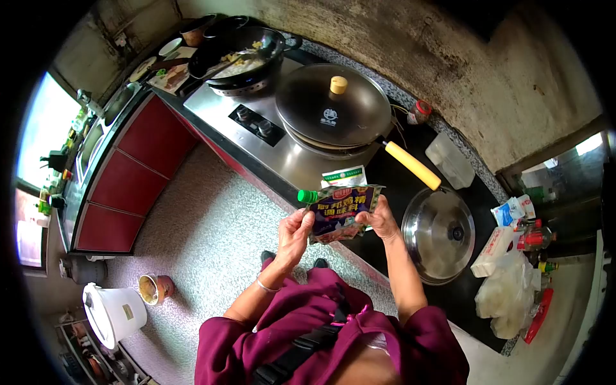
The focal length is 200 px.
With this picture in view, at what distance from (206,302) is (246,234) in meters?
0.657

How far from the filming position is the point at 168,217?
4.078 ft

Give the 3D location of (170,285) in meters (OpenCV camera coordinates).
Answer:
(-1.125, 0.614, 1.090)

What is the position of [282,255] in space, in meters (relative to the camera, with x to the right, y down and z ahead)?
(-0.063, 0.090, 0.343)

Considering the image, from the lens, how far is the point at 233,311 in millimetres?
331

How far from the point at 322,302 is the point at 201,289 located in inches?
50.59

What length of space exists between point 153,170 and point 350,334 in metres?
1.579

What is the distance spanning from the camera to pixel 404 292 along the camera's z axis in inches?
14.49

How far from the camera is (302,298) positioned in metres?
0.426

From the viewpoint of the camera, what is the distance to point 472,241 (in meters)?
0.532

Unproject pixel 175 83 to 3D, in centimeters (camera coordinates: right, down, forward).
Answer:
(-65.6, -56.3, 59.1)

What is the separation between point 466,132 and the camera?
1.807 feet

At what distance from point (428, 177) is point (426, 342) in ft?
1.101

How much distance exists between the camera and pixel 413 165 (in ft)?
1.334

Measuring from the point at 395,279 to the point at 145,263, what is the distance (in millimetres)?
1913

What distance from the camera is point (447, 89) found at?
0.473 m

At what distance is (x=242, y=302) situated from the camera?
337 mm

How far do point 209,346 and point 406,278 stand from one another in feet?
1.292
